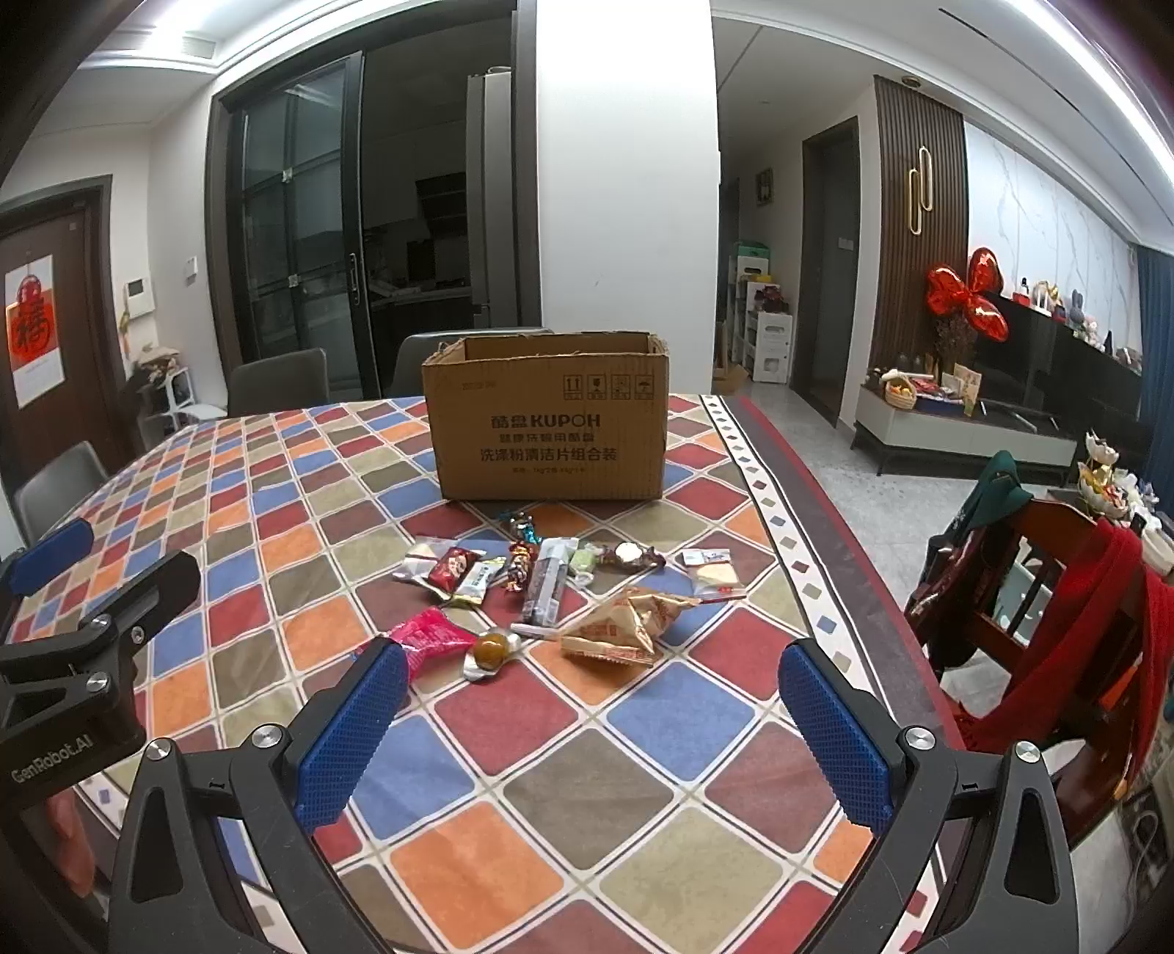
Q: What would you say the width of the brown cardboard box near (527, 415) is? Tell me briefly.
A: Looks like 22.6 centimeters.
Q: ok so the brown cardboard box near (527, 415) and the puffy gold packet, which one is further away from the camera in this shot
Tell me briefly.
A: Farther: the brown cardboard box
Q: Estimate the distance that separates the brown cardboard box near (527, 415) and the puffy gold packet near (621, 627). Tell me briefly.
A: They're about 22.4 centimeters apart.
